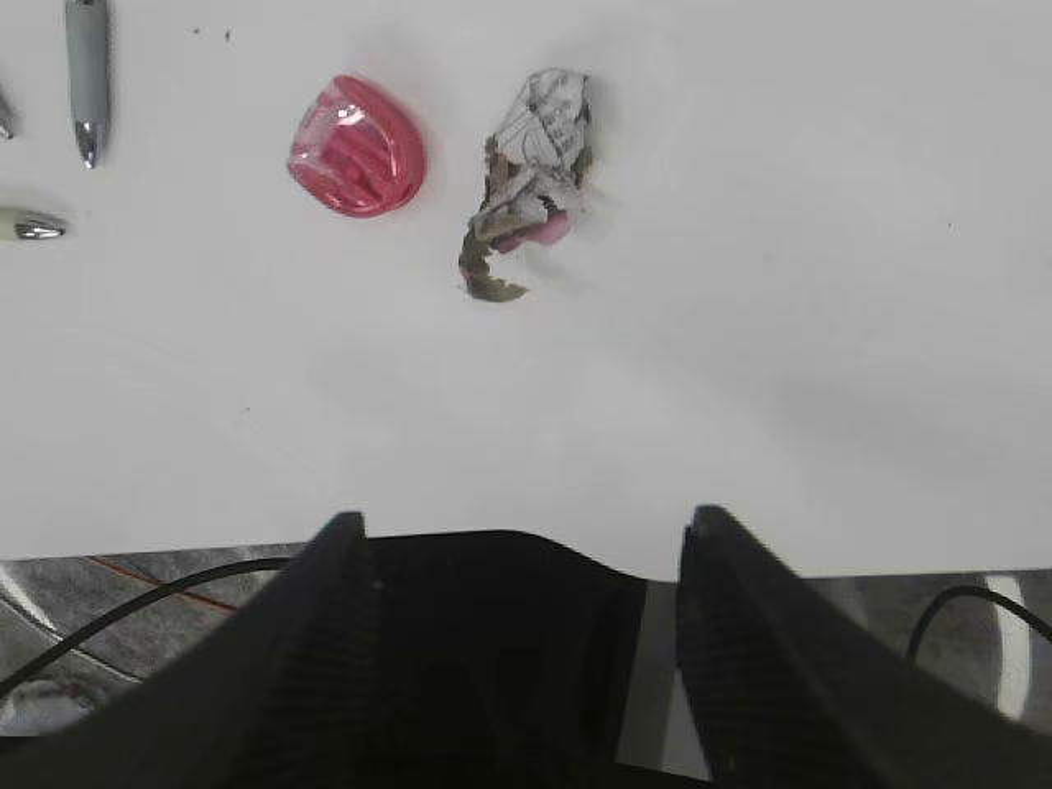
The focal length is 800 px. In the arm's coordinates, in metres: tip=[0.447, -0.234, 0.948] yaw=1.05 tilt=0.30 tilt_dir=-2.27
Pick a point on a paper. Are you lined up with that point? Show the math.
Paper: at (538, 155)
Where the gripper would land: (649, 274)
Gap right in the picture ≈ -0.035 m
Gap up in the picture ≈ 0.037 m
Picture right, in the arm's axes = (cos(yaw), sin(yaw)) = (cos(1.05), sin(1.05)) = (0.498, 0.867)
Picture up, in the arm's axes = (-sin(yaw), cos(yaw)) = (-0.867, 0.498)
Move = gap right × picture right + gap up × picture up = -0.035 × (0.498, 0.867) + 0.037 × (-0.867, 0.498) = (-0.050, -0.012) m
New position = tip + move = (0.447, -0.234) + (-0.050, -0.012) = (0.397, -0.246) m
Length of the move = √((-0.050)² + (-0.012)²) = 0.051 m
Lined up (within 0.02 m)? 0.051 ≥ 0.02, so no
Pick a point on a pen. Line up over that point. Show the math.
Pen: at (83, 102)
Where the gripper would land: (649, 274)
Gap right in the picture ≈ -0.196 m
Gap up in the picture ≈ 0.048 m
Picture right, in the arm's axes = (cos(yaw), sin(yaw)) = (cos(1.05), sin(1.05)) = (0.498, 0.867)
Picture up, in the arm's axes = (-sin(yaw), cos(yaw)) = (-0.867, 0.498)
Move = gap right × picture right + gap up × picture up = -0.196 × (0.498, 0.867) + 0.048 × (-0.867, 0.498) = (-0.139, -0.146) m
New position = tip + move = (0.447, -0.234) + (-0.139, -0.146) = (0.308, -0.380) m
Length of the move = √((-0.139)² + (-0.146)²) = 0.202 m
Lined up already (within 0.02 m)? 0.202 ≥ 0.02, so no
